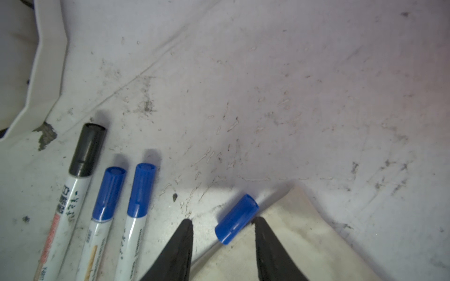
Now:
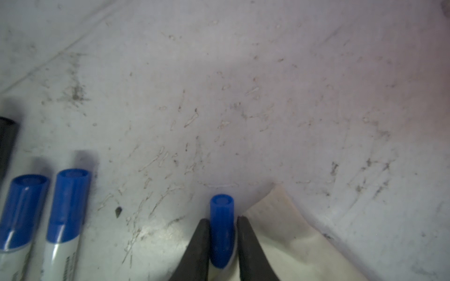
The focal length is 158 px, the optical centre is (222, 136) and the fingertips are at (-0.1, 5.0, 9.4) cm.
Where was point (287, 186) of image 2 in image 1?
[312, 182]
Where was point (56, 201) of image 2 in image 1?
[135, 186]
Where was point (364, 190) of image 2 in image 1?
[382, 187]
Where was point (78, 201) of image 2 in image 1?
[149, 187]
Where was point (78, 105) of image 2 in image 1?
[148, 115]
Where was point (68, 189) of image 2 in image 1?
[143, 177]
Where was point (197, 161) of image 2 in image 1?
[237, 159]
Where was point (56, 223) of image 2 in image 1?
[135, 202]
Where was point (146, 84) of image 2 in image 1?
[198, 98]
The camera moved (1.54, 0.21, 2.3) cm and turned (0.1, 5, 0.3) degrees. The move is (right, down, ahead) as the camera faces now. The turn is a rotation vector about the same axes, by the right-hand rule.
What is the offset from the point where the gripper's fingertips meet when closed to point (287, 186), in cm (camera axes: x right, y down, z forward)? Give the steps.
Same point in image 1: (312, 182)
Lens distortion: small
Corrected for the turn = (312, 182) rotated by (-0.1, -5, -0.3) degrees = (295, 180)
Shift in x = 295 - 287 = 8 px, too small to triangulate
Depth ≈ 9.8 cm
Right of the camera ≈ 4.0 cm
Down from the camera ≈ 2.9 cm
Offset = (right, down, depth) - fingertips = (4.0, 2.9, 9.8) - (-0.1, 5.0, 9.4) = (4.1, -2.1, 0.4) cm
Would closing now pinch that exact spot? maybe
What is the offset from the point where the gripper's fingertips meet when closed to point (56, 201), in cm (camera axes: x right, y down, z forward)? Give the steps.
Same point in image 1: (135, 186)
Lens distortion: small
Corrected for the turn = (135, 186) rotated by (-0.1, -5, -0.3) degrees = (116, 190)
Shift in x = 116 - 56 = 60 px
Pixels from centre = 116 - 222 = -106 px
Depth = (focal length * move right - pixels from centre * move ahead) / shift = (158 * 1.54 - (-106) * 2.3) / 60 = (243.32 - (-243.8)) / 60 = 487.12 / 60 = 8.1 cm
Right of the camera ≈ -8.6 cm
Down from the camera ≈ 3.1 cm
Offset = (right, down, depth) - fingertips = (-8.6, 3.1, 8.1) - (-0.1, 5.0, 9.4) = (-8.5, -1.9, -1.3) cm
Would closing now pinch that exact spot? no
